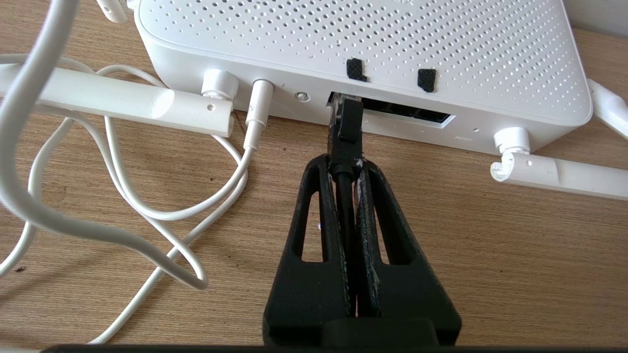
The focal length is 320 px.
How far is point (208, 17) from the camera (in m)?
0.110
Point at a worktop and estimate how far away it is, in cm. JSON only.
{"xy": [490, 255], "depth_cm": 13.9}
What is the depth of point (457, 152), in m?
0.155
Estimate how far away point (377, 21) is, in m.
0.122
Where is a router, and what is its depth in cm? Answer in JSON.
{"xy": [363, 54], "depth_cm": 11.6}
